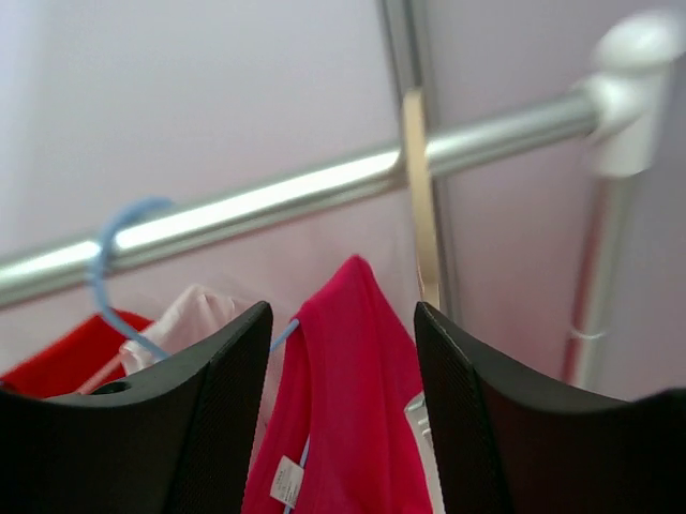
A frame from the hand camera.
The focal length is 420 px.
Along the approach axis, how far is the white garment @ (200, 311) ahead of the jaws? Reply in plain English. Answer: Depth-wise, along the approach, the white garment @ (200, 311) lies in front of the fingers by 0.121 m.
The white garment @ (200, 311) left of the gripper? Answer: Yep
